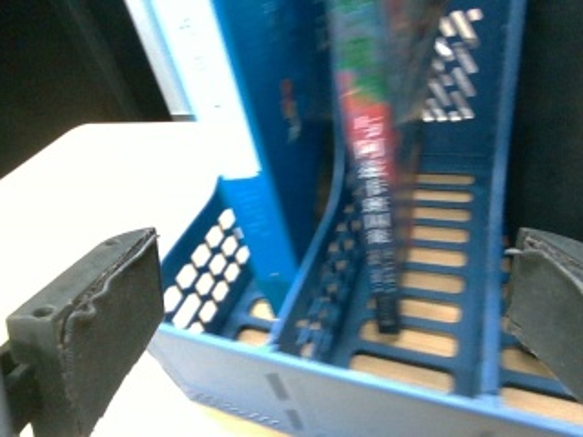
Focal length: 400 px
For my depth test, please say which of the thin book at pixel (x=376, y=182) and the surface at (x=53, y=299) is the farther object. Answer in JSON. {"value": "thin book at pixel (x=376, y=182)"}
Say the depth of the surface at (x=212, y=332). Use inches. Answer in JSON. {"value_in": 10.5}
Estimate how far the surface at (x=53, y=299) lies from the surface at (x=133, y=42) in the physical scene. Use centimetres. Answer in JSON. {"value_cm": 163.8}
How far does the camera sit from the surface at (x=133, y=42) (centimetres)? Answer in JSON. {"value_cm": 146.0}
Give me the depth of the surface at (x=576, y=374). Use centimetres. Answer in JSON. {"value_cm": 6.9}
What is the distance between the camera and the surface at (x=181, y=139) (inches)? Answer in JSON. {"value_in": 21.2}
